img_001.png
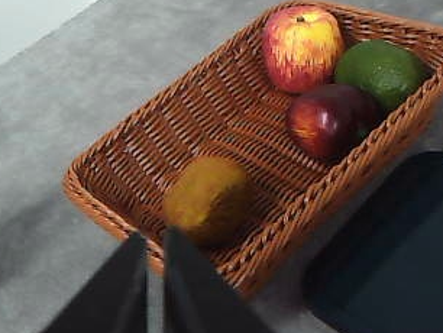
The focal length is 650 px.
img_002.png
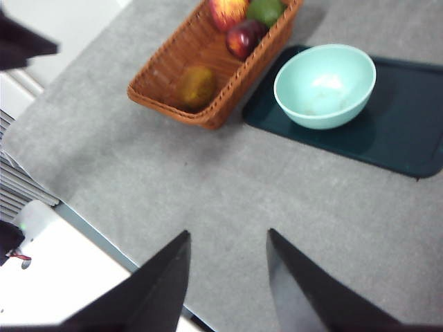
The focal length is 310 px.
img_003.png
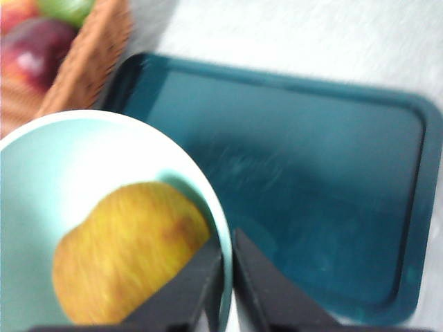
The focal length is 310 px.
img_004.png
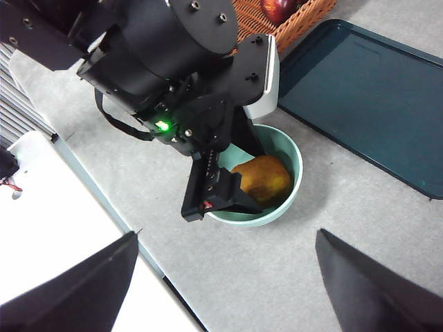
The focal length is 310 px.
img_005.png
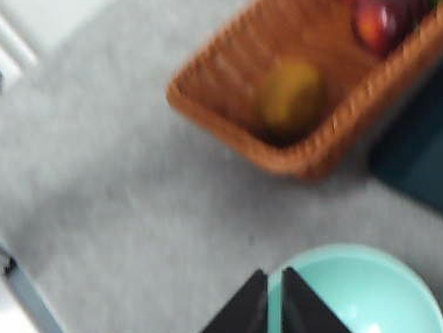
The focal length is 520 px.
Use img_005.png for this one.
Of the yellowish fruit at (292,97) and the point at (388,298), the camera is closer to the point at (388,298).
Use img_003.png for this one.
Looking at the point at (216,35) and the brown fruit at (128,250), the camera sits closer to the brown fruit at (128,250).
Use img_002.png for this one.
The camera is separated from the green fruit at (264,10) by 494 mm.
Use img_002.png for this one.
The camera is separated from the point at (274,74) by 498 mm.
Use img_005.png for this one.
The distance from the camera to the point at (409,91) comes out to 446 mm.
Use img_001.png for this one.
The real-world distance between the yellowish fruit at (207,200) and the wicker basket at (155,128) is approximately 109 mm.
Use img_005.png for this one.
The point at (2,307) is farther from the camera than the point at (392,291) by 176 mm.
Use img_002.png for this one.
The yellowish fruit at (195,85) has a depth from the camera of 483 mm.
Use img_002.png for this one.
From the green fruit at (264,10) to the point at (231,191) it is 295 mm.
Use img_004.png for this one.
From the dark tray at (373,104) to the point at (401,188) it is 110 mm.
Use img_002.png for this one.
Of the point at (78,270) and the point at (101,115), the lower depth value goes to the point at (78,270).
